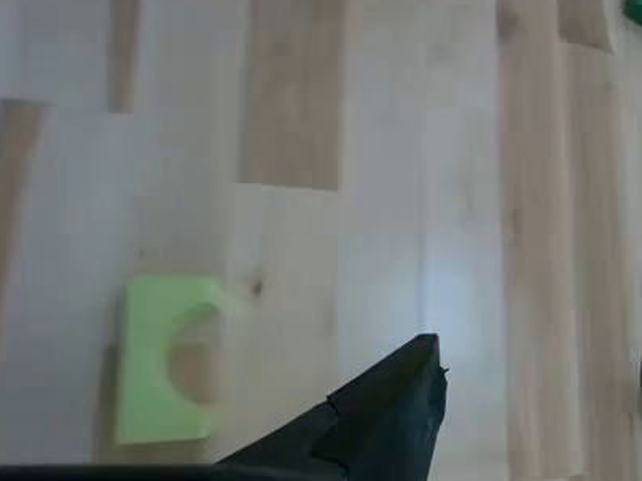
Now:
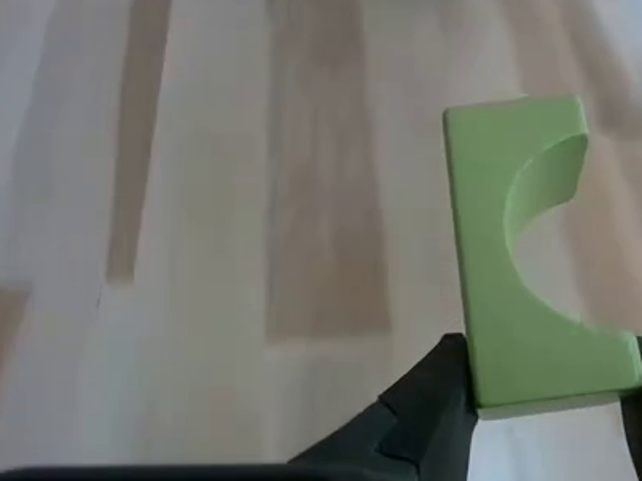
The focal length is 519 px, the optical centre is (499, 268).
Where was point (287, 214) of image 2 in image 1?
[264, 72]
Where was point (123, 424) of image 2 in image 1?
[126, 224]
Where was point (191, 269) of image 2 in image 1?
[181, 109]
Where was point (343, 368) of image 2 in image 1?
[299, 210]
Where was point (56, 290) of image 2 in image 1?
[69, 109]
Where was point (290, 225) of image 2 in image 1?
[266, 83]
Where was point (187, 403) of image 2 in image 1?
[175, 216]
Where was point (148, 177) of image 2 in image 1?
[144, 18]
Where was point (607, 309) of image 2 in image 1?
[524, 199]
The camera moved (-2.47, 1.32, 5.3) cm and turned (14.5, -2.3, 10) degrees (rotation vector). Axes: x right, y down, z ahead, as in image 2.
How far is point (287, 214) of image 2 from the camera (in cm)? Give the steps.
Match in image 1: (264, 72)
Lens distortion: small
Corrected for the turn = (264, 72) rotated by (-14.5, 2.3, -10) degrees = (282, 251)
Parallax in y = 251 - 214 = 37 px
Pixels from centre = 251 - 268 = -17 px
Depth = (focal length * move down - pixels from centre * move ahead) / parallax = (519 * 1.32 - (-17) * 5.3) / 37 = (685.08 - (-90.1)) / 37 = 775.18 / 37 = 21.0 cm
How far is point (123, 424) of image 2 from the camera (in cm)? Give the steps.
Match in image 1: (126, 224)
Lens distortion: small
Corrected for the turn = (126, 224) rotated by (-14.5, 2.3, -10) degrees = (157, 419)
Parallax in x = 157 - 123 = 34 px
Pixels from centre = 157 - 499 = -342 px
Depth = (focal length * move right - pixels from centre * move ahead) / parallax = (519 * (-2.47) - (-342) * 5.3) / 34 = (-1281.93 - (-1812.6)) / 34 = 530.67 / 34 = 15.6 cm
